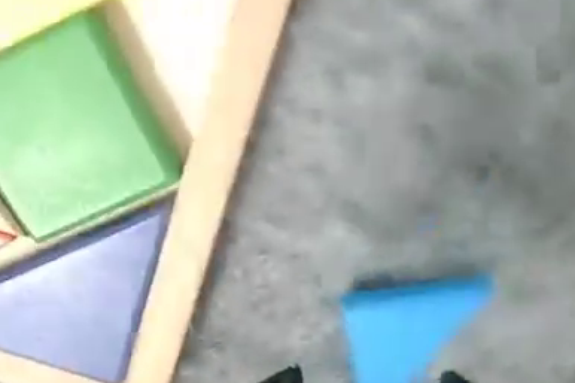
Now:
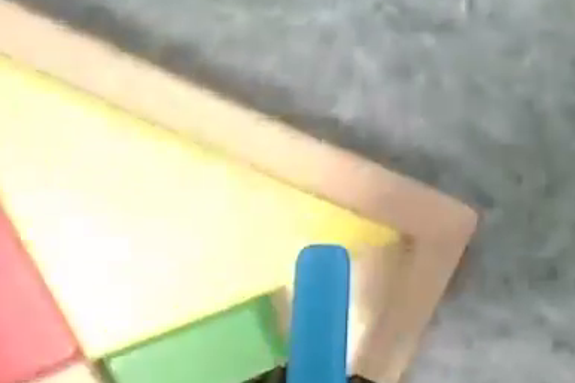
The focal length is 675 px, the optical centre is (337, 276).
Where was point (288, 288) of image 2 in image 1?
[125, 2]
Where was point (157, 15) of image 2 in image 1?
out of view
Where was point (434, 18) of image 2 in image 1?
out of view
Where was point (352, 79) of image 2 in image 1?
out of view
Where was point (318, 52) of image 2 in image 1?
out of view
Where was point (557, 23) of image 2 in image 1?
out of view
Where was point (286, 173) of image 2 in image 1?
out of view
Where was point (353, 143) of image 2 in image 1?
out of view
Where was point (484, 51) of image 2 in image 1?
out of view
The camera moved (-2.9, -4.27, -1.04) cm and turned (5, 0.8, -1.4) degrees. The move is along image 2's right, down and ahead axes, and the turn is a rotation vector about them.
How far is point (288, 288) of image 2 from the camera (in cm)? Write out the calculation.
In image 1: (125, 2)
Lens distortion: small
With the camera's turn undone = (125, 2) rotated by (-5, -0.8, 1.4) degrees = (127, 62)
Disparity in y = 62 − 288 = -226 px
Pixels from centre = 62 − 276 = -214 px
Depth = (focal length × move down − pixels from centre × move ahead) / disparity = (675 × (-4.27) − (-214) × (-1.04)) / (-226) = (-2882.25 − 222.56) / (-226) = -3104.81 / (-226) = 13.7 cm
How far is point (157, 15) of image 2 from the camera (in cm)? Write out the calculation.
In image 1: out of view, so can't triangulate
Estimated depth ≈ 12.8 cm
